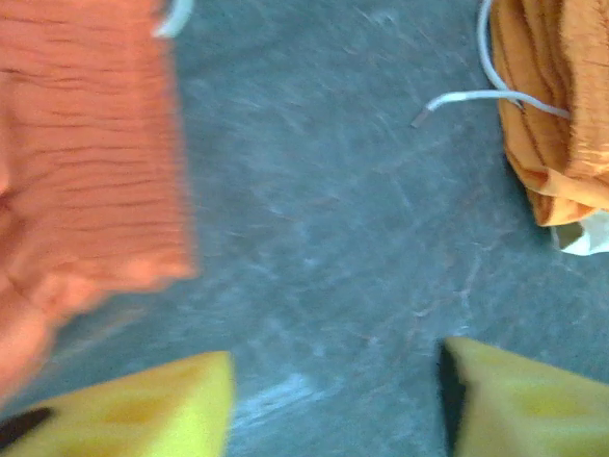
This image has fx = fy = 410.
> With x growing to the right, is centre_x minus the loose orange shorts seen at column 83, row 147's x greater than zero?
yes
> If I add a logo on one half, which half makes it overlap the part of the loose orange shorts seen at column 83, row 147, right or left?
left
